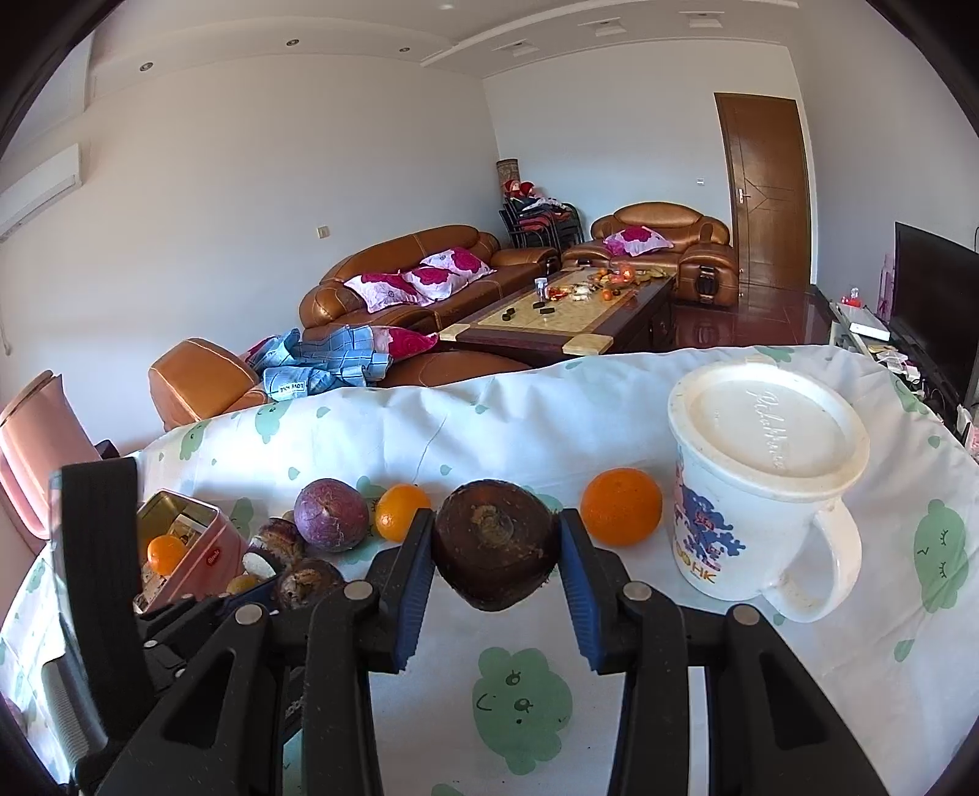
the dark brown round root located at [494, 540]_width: 3.8 centimetres.
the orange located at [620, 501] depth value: 19.8 centimetres.
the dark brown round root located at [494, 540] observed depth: 10.4 centimetres.
